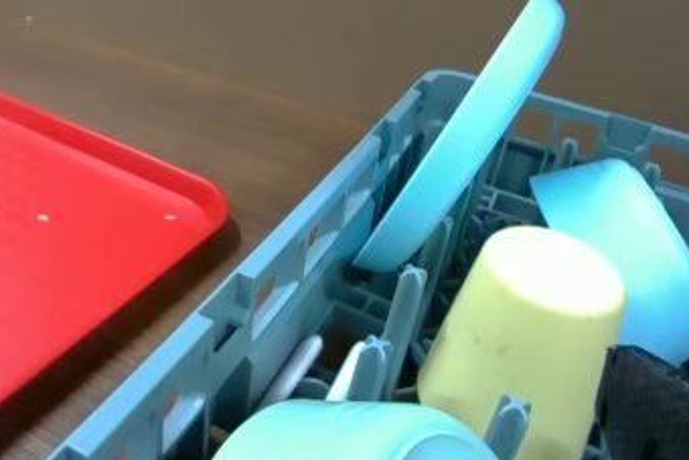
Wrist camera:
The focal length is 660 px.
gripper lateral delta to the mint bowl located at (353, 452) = right by 0.6 inches
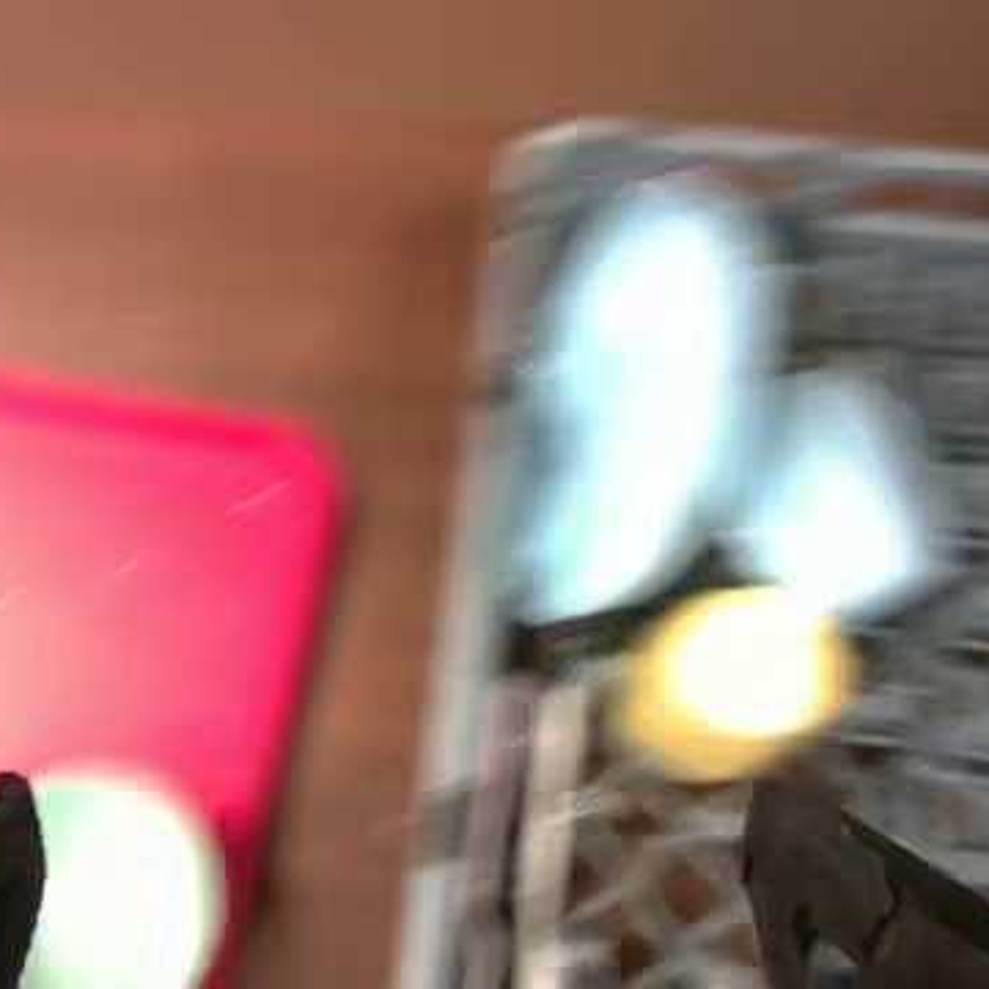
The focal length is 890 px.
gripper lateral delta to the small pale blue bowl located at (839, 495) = right by 6.6 inches
